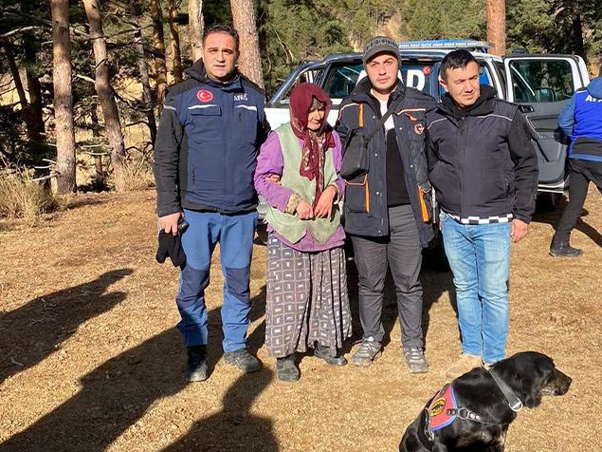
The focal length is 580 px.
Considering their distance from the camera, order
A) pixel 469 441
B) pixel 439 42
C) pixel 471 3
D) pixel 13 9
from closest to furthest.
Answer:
1. pixel 469 441
2. pixel 439 42
3. pixel 13 9
4. pixel 471 3

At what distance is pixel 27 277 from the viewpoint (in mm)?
5544

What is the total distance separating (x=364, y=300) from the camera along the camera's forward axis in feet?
11.6

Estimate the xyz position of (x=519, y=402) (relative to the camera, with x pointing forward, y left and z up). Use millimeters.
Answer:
(2134, -827, -664)

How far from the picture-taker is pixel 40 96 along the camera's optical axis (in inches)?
611

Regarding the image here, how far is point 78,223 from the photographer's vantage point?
305 inches

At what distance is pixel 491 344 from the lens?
10.7 feet

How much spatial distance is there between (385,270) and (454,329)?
991 millimetres

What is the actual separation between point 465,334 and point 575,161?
2.76m

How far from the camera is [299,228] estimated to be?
3.23 meters

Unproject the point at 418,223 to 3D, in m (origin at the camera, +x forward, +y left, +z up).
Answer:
(3.22, -0.66, 0.01)

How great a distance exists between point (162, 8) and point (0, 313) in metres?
14.8

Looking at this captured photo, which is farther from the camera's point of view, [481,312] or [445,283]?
[445,283]

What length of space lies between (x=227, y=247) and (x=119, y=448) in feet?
3.89

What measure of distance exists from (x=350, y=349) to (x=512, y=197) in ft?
4.98

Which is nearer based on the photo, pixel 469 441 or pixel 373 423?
pixel 469 441

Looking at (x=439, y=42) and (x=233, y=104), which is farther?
(x=439, y=42)

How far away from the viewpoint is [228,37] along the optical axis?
311 cm

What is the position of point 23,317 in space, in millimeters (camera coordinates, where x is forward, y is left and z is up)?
(4586, 2123, -701)

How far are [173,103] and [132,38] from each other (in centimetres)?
1445

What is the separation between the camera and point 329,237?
3.30m

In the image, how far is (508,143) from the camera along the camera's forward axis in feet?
9.74

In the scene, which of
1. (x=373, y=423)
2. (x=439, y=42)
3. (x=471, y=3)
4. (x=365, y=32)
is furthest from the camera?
(x=365, y=32)
